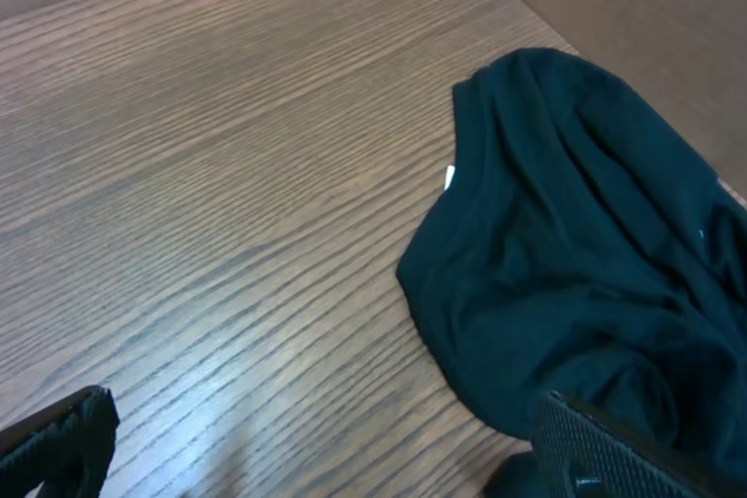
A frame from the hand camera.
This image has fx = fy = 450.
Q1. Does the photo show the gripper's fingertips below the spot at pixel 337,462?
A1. no

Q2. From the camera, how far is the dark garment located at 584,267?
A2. roughly 0.275 m

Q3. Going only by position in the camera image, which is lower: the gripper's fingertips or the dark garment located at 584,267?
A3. the gripper's fingertips

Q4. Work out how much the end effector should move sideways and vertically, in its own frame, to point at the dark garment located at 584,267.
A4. right by 0.159 m, down by 0.054 m

